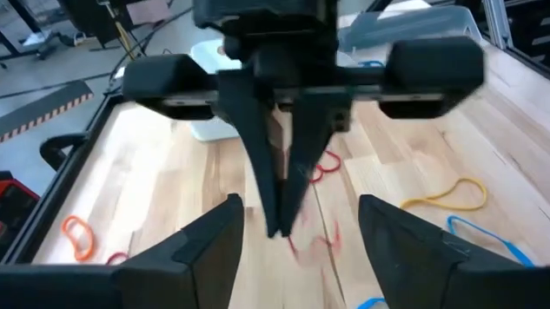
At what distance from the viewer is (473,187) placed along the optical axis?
0.303 metres

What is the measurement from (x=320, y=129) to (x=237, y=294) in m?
0.206

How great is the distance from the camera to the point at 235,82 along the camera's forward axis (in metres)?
0.152

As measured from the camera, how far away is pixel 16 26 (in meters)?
3.758

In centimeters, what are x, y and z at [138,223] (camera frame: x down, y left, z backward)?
(8.8, 17.3, -35.6)

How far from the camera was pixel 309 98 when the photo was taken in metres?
0.151

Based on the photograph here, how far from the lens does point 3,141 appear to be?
226.5 centimetres

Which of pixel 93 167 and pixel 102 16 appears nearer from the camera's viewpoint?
pixel 93 167

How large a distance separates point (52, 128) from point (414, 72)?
284.8 cm

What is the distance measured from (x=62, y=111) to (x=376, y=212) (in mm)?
3029

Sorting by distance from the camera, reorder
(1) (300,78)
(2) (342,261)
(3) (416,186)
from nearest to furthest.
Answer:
(1) (300,78)
(2) (342,261)
(3) (416,186)

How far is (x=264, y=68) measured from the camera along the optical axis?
0.149 m

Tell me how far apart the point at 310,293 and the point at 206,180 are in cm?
20.4

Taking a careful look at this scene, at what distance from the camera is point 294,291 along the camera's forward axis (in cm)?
26.3

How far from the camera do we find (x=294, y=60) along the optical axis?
0.149m

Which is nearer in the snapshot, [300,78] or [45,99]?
[300,78]

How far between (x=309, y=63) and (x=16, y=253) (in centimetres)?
41.2

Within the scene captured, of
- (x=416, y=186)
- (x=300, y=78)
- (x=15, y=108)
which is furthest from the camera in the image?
(x=15, y=108)

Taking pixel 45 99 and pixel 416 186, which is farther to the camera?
pixel 45 99

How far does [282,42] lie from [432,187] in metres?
0.257

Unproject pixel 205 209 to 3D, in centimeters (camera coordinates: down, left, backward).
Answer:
(6.9, 8.7, -35.2)

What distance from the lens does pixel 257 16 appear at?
12.1cm

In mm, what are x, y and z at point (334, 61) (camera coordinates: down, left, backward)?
(-50, -32, -151)
